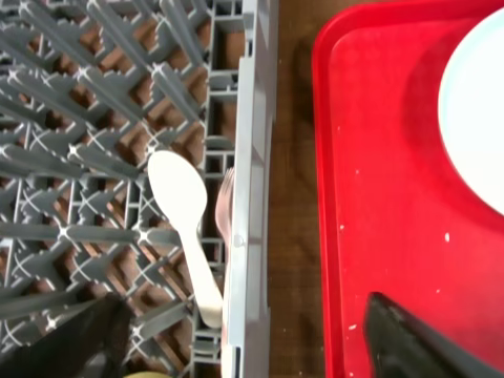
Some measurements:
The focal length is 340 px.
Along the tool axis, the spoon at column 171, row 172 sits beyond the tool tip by 12.8 cm.
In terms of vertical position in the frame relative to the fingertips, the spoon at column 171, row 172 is further up.
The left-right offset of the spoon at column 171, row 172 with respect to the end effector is 4.8 cm to the left.
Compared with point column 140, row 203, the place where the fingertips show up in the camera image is lower.
